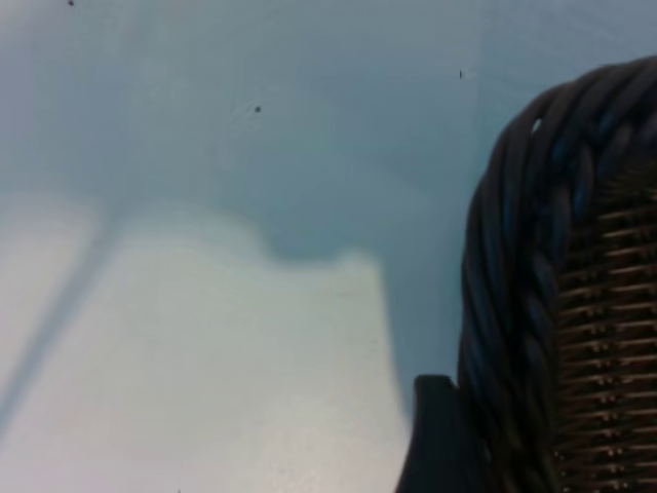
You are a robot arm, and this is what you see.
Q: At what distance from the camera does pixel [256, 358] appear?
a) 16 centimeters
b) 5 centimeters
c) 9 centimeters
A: a
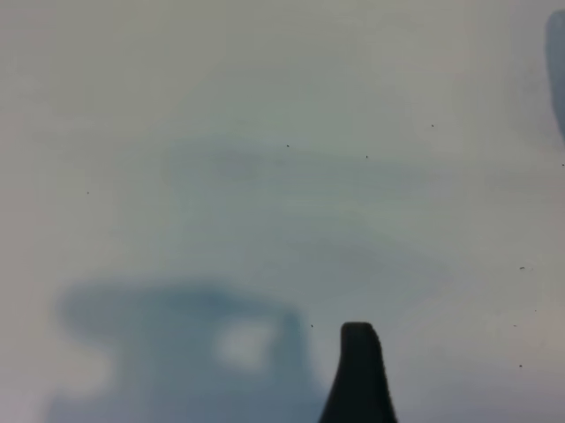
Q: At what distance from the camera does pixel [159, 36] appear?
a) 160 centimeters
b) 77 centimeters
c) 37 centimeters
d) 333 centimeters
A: c
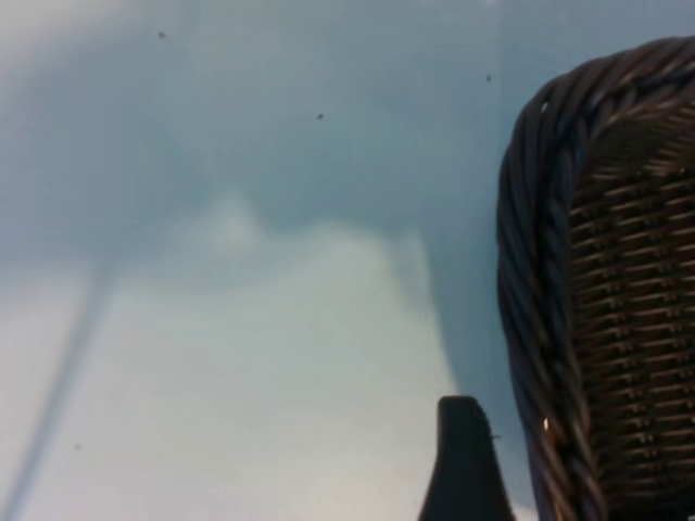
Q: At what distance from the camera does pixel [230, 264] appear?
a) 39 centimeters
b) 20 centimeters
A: b
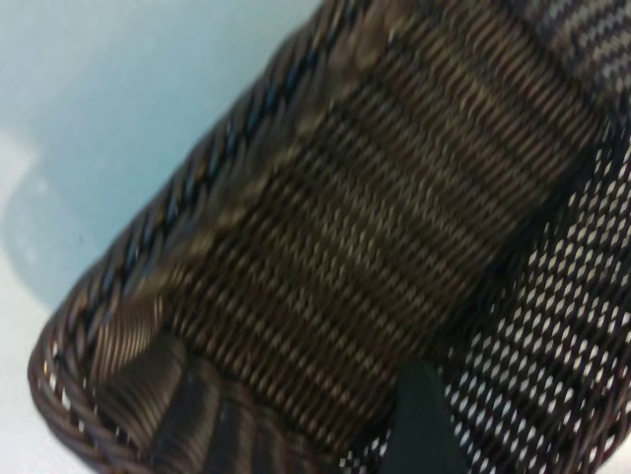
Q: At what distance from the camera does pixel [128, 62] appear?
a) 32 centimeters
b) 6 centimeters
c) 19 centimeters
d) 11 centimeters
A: c
